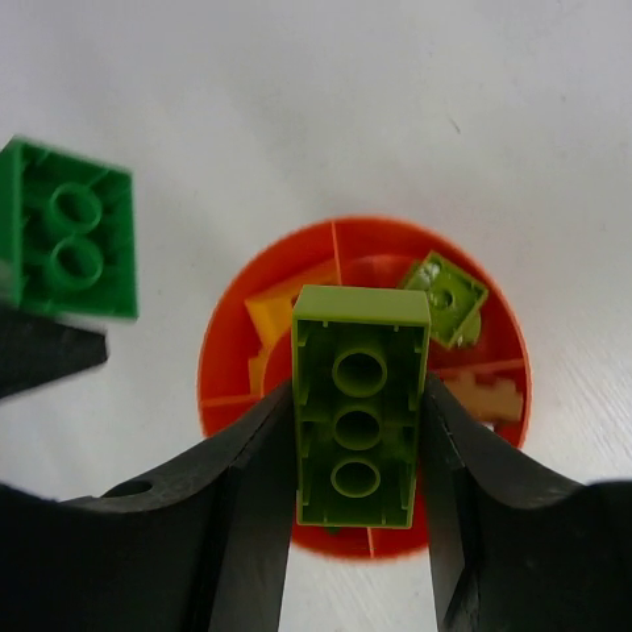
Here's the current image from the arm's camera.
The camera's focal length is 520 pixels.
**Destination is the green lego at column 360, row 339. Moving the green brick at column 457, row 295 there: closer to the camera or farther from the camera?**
closer

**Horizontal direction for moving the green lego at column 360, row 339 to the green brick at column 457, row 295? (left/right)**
right

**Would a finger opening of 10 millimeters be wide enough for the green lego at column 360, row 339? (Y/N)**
N

